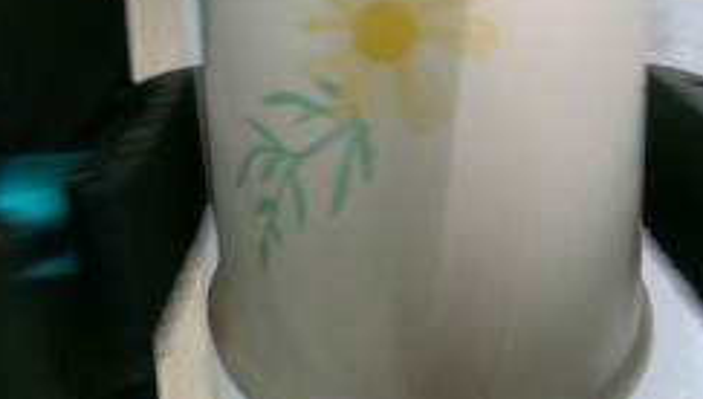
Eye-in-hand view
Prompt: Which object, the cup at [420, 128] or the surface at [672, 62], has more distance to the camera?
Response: surface at [672, 62]

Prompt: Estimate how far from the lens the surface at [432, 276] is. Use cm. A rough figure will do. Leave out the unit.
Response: 8

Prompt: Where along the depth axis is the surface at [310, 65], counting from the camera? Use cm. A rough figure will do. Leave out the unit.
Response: 8

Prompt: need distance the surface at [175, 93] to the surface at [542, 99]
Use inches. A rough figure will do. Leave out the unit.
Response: 2

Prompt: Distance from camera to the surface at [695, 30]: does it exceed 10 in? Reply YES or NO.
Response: NO.

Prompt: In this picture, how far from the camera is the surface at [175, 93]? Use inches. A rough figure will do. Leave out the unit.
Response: 4

